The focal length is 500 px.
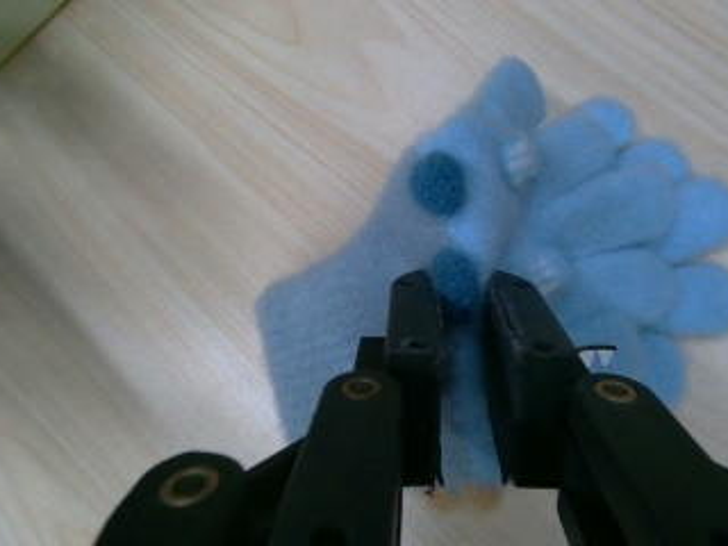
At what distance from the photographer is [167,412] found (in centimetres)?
16.4

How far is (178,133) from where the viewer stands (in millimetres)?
180

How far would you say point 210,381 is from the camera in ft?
0.531

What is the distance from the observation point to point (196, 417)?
16.1 cm

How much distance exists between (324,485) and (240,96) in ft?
0.509

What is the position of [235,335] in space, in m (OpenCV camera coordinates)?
(-0.041, 0.020, 0.162)

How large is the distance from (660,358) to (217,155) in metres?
0.151

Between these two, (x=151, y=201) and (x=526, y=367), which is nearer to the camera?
(x=526, y=367)

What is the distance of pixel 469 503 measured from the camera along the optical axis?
0.137m

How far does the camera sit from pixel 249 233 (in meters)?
0.167

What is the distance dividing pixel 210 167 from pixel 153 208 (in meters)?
0.025

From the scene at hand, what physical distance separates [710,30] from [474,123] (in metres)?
0.112

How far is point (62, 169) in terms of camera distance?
0.190 m

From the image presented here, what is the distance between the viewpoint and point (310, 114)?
0.169 m

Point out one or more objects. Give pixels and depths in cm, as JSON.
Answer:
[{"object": "blue gloves", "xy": [563, 240], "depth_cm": 9.9}]

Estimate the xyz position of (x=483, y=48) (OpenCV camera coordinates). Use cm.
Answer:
(3.9, -7.3, 15.7)

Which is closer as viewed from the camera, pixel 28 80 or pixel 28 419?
pixel 28 419

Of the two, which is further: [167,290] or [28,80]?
[28,80]
